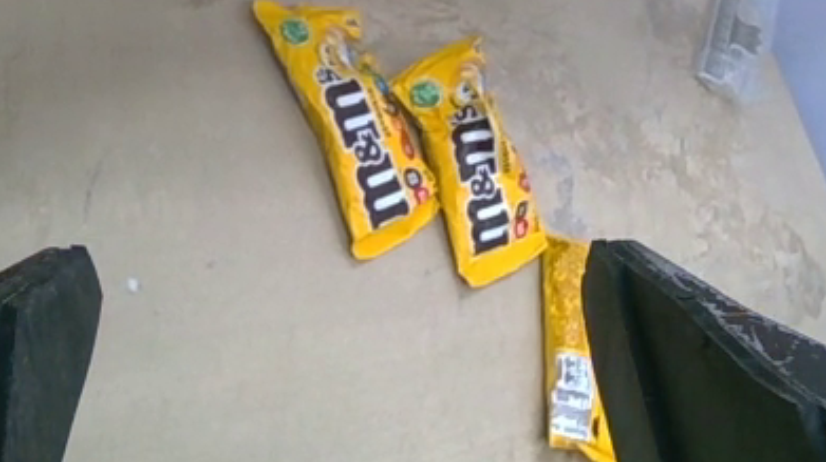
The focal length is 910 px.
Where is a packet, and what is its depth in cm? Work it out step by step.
Position in the image: (360, 129)
Opposite edges: (306, 7), (402, 242)
Span in the image = sqrt((402 - 306)^2 + (242 - 7)^2) = 254 px
Real span: about 12.3 cm
Distance from the camera = focal length * real span / span in the image = 910 * 12.3 / 254 = 44.1 cm
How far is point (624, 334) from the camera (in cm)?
13.1
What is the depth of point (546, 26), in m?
0.60
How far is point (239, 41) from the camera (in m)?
0.43
